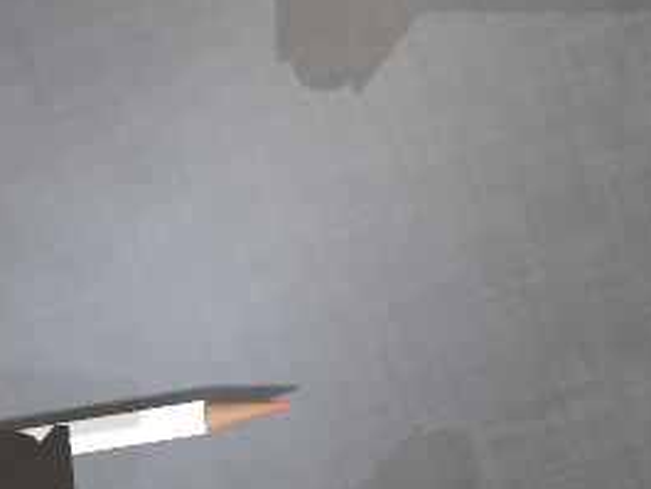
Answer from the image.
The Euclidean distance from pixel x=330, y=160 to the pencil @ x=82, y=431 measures 0.092m.
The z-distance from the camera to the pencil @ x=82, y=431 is 0.239m.
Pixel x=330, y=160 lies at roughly 0.215m from the camera.
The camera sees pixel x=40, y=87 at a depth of 0.219m.
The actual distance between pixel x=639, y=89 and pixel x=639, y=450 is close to 0.095m.
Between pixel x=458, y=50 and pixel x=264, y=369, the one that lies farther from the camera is pixel x=264, y=369.
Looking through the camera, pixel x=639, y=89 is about 0.200m away.
